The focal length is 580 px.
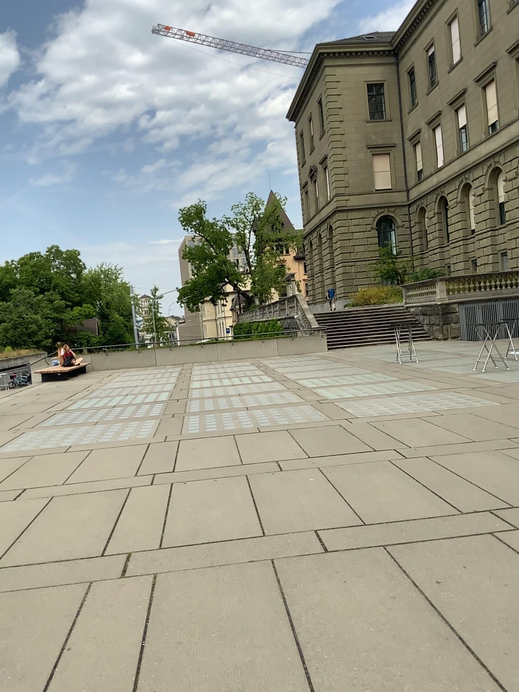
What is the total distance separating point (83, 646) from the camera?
9.33ft

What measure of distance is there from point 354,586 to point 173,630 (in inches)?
40.3

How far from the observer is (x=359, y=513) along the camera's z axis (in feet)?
14.3

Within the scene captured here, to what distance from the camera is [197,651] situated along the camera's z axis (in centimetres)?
273

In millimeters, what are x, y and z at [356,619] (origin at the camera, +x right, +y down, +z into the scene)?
(485, 1386, 2902)

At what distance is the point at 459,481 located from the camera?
483 cm

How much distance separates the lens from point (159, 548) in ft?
13.1

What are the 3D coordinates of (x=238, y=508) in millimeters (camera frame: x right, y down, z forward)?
(-187, 1356, 4758)

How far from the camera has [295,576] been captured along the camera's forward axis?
135 inches

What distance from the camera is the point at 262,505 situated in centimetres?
476

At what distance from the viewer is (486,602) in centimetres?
296

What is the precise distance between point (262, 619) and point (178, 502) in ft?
7.05

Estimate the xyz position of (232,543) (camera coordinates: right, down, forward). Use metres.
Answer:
(-0.20, 1.39, 4.01)

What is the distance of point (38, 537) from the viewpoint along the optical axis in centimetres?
437
